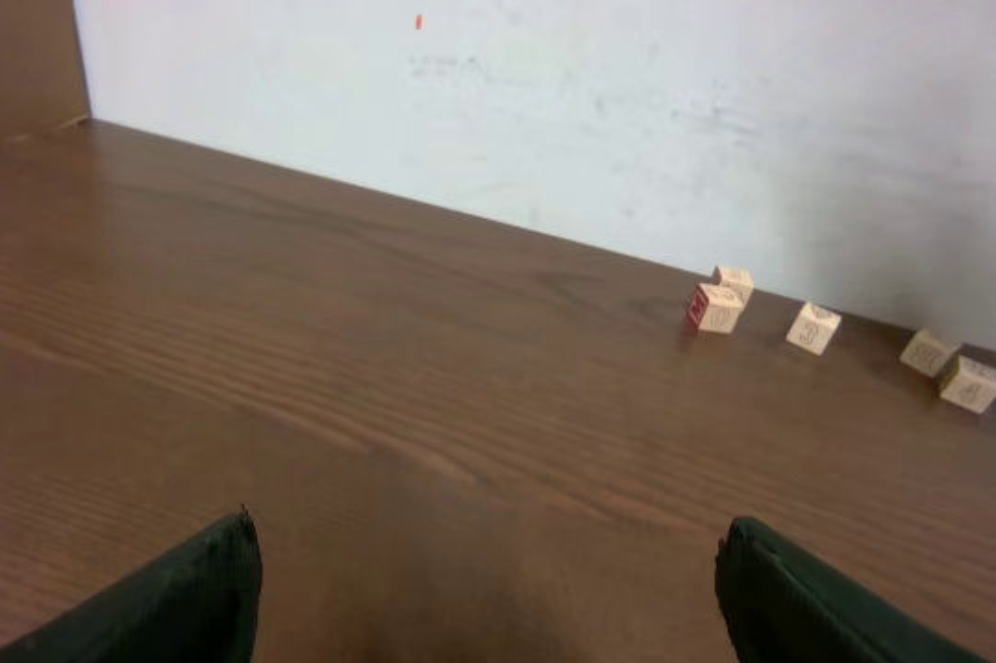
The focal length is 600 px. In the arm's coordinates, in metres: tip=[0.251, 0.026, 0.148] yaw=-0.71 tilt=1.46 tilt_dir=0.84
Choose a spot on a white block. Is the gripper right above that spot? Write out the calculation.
White block: at (715, 306)
Going straight down, the gripper lands: below the picture
Offset right in the picture ≈ 0.212 m
Offset up in the picture ≈ 0.369 m
Picture right, in the arm's axes = (cos(yaw), sin(yaw)) = (cos(-0.71), sin(-0.71)) = (0.758, -0.652)
Picture up, in the arm's axes = (-sin(yaw), cos(yaw)) = (0.652, 0.758)
Move = offset right * picture right + offset up * picture up = 0.212 * (0.758, -0.652) + 0.369 * (0.652, 0.758) = (0.401, 0.141) m
New position = tip + move = (0.251, 0.026) + (0.401, 0.141) = (0.652, 0.167) m
Length of the move = sqrt(0.401^2 + 0.141^2) = 0.425 m
Lined up (within 0.02 m)? 0.425 >= 0.02, so no
